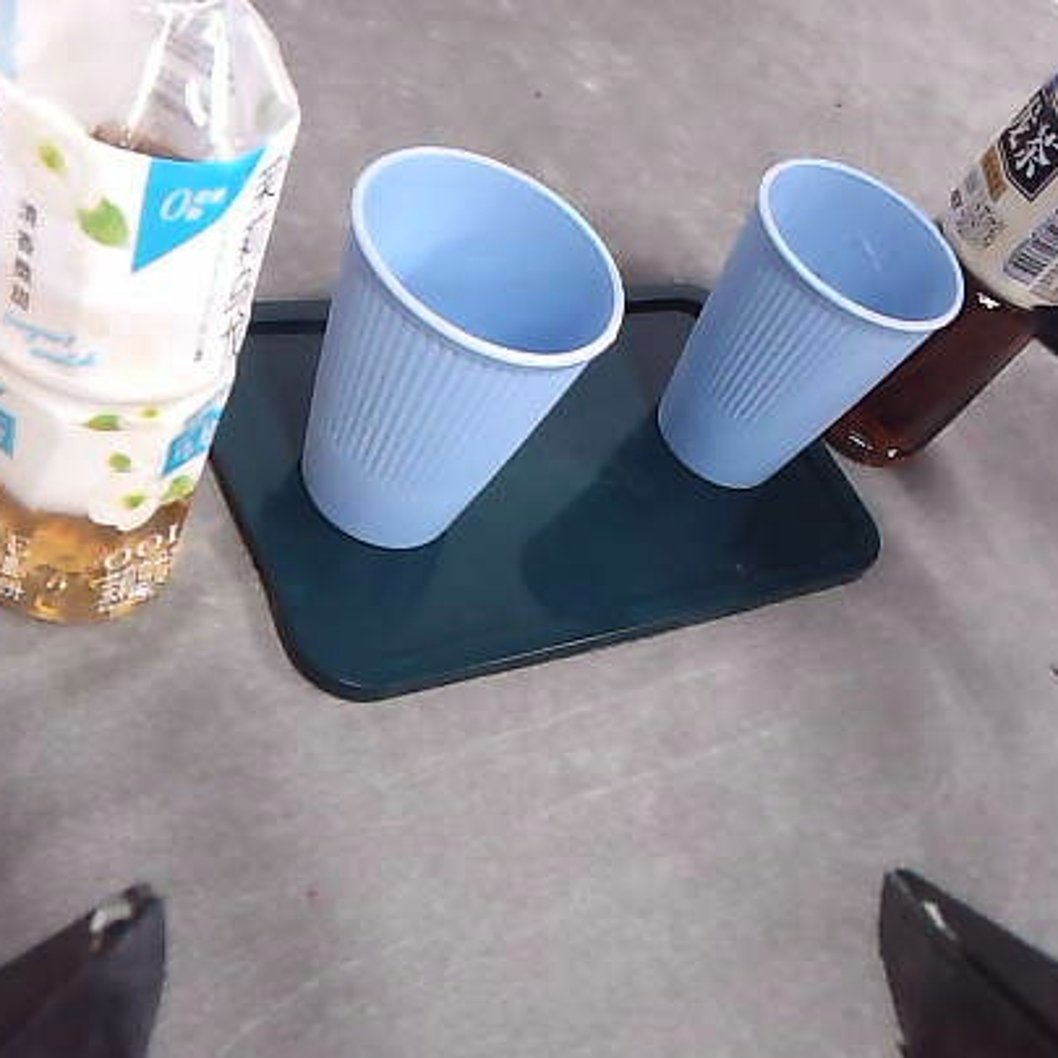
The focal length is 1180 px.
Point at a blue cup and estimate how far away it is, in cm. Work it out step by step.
Position in the image: (805, 359)
Opposite edges: (747, 487), (887, 189)
Apparent size = √((887 - 747)² + (487 - 189)²) = 329 px
Actual size ≈ 12.2 cm
Depth = focal length × actual size / apparent size = 1180 × 12.2 / 329 = 43.8 cm
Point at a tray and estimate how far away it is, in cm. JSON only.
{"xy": [596, 542], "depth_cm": 44.2}
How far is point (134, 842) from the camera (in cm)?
32.1
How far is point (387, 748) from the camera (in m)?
0.367
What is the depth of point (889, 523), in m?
0.527
